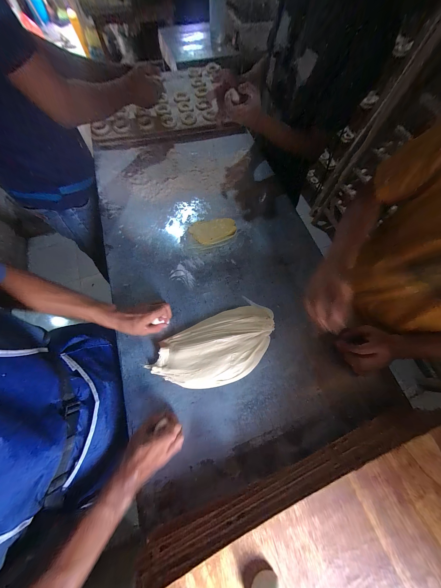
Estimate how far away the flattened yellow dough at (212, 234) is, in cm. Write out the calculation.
Opposite edges: (190, 235), (236, 228)
True size ≈ 14.7 cm
Apparent size = √((236 - 190)² + (235 - 228)²) = 47 px
Focal length ≈ 190 px
Distance = focal length × true size / apparent size = 190 × 14.7 / 47 = 59.4 cm
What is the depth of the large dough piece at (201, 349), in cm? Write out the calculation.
Opposite edges: (150, 373), (273, 312)
True size ≈ 33.0 cm
Apparent size = √((273 - 150)² + (373 - 312)²) = 137 px
Distance = focal length × true size / apparent size = 190 × 33.0 / 137 = 45.8 cm
